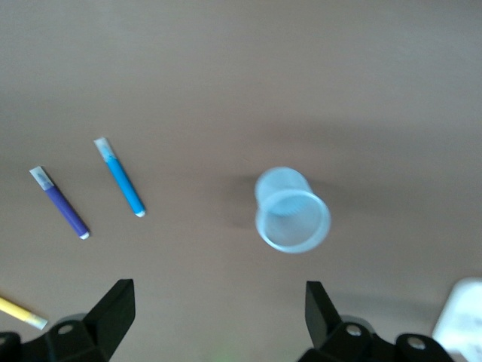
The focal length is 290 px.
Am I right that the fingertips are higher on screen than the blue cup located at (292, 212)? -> No.
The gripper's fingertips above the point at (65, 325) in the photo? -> Yes.
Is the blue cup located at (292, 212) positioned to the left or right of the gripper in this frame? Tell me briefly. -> I'm going with right.
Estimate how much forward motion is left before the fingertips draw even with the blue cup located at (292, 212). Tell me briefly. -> 30.5 centimetres along the approach axis.
